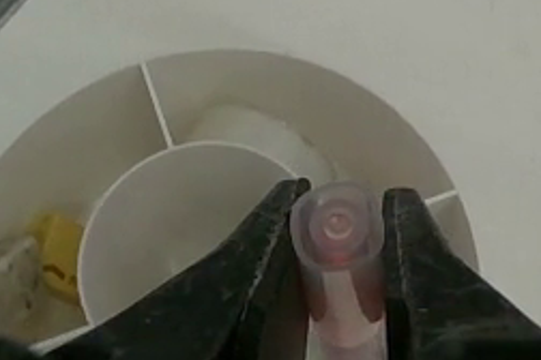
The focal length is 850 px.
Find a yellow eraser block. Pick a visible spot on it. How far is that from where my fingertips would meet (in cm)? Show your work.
Where the fingertips would meet: pixel (348, 205), depth: about 14.9 cm
Yellow eraser block: pixel (59, 232), depth: about 26.1 cm
Ahead = object depth - fingertip depth = 26.1 - 14.9 = 11.2 cm
Right of the fingertips: about -9.4 cm
Down from the fingertips: about 2.1 cm
Total distance = sqrt(ahead^2 + right^2 + down^2) = sqrt(11.2^2 + (-9.4)^2 + 2.1^2) = 14.8 cm
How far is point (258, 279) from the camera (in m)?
0.10
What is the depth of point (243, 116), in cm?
26.9
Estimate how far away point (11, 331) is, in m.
0.23
